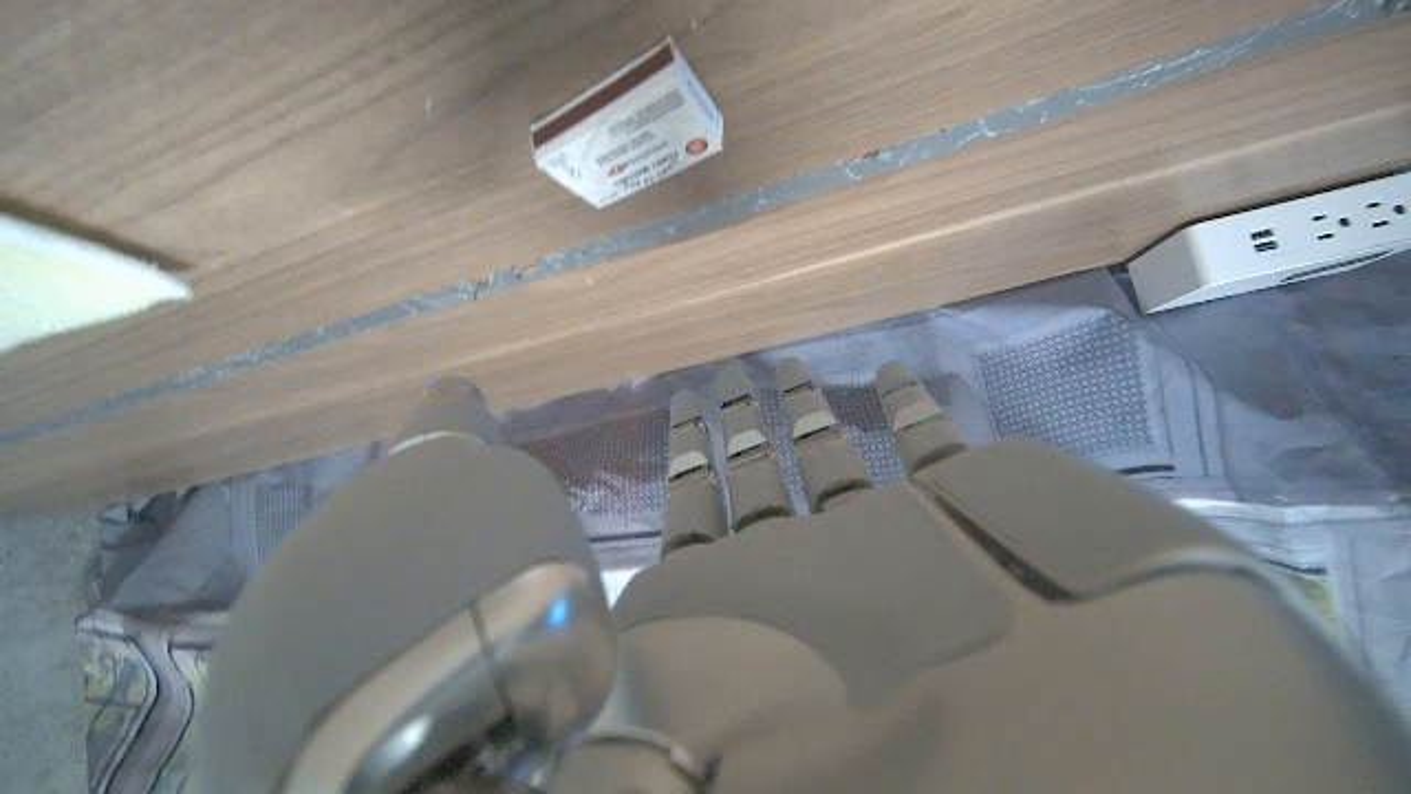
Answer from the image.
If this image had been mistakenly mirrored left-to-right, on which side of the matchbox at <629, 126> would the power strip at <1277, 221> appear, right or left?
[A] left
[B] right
[A] left
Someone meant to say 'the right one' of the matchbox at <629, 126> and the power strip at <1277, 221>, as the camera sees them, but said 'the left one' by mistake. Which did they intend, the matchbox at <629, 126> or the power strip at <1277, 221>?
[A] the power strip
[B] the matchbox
[A] the power strip
